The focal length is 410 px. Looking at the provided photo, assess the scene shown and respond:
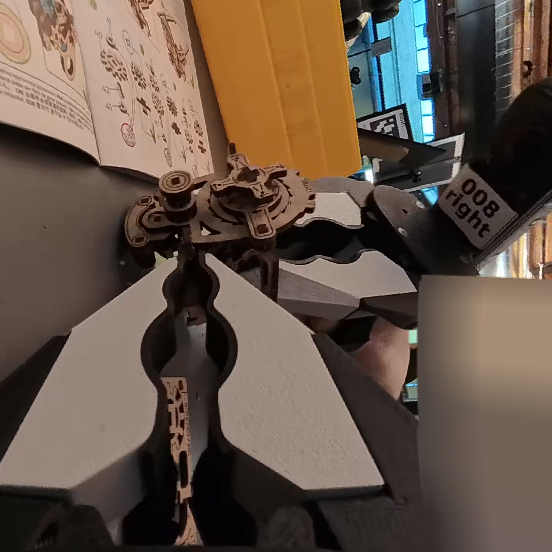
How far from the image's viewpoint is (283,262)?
6.78 inches

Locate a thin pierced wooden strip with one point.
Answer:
[179,441]

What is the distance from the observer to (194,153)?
26.1cm

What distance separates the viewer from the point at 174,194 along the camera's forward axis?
0.467 ft

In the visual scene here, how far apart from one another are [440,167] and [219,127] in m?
1.572

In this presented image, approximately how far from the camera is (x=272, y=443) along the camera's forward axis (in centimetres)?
7.1

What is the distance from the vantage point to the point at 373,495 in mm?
66

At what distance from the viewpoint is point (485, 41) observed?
5.660 meters

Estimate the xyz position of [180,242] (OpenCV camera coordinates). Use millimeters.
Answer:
(-37, -12, 149)

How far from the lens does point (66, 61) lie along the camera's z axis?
12.9 cm

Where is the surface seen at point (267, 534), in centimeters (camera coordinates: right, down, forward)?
(-0.2, 3.6, 5.7)

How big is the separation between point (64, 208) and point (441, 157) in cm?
175.9

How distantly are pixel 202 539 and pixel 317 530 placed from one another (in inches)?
5.85

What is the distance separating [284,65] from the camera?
0.326 m
